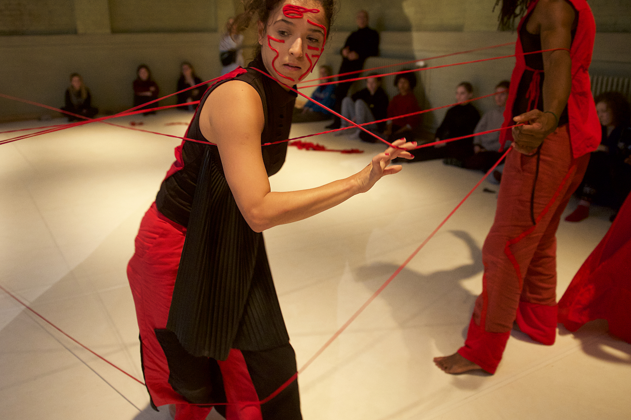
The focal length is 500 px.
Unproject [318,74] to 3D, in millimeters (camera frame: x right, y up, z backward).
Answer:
(59, 2413, -8754)

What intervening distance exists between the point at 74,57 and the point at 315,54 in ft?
28.6

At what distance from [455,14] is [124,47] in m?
5.89

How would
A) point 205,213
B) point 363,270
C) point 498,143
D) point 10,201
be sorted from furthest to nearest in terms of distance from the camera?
point 498,143, point 10,201, point 363,270, point 205,213

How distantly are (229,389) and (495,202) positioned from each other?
320 cm

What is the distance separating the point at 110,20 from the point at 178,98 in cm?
181

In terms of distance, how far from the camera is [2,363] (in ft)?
7.00

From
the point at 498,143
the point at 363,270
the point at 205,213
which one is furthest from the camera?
the point at 498,143

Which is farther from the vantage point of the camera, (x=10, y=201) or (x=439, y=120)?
(x=439, y=120)

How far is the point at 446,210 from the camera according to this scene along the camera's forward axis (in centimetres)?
394

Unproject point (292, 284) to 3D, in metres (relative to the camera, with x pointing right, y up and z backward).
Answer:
(-0.13, -0.41, -2.78)

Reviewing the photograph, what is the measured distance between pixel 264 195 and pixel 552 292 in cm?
167

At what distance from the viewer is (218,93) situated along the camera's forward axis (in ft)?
3.79

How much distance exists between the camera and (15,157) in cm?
554

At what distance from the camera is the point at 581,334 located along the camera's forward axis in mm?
2357

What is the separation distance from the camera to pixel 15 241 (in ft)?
11.0

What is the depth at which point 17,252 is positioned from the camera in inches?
126

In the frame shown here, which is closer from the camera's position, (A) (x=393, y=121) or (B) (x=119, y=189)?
(B) (x=119, y=189)

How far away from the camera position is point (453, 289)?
275cm

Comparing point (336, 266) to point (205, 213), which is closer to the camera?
point (205, 213)

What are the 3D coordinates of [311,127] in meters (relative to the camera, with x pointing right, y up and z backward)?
(-0.06, 1.25, -7.55)

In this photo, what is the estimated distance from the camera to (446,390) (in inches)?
78.0

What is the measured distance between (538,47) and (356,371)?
1.47 metres
